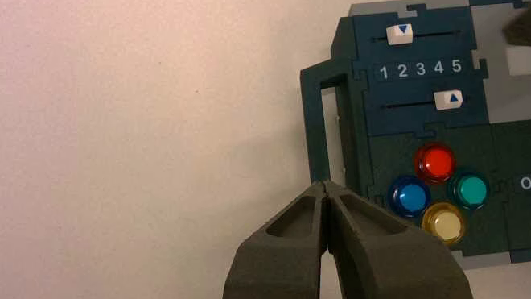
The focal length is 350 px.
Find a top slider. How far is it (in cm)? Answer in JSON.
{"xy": [400, 34], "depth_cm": 26.9}
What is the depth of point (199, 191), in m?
0.353
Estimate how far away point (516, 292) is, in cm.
34.9
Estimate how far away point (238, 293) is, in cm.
6.9
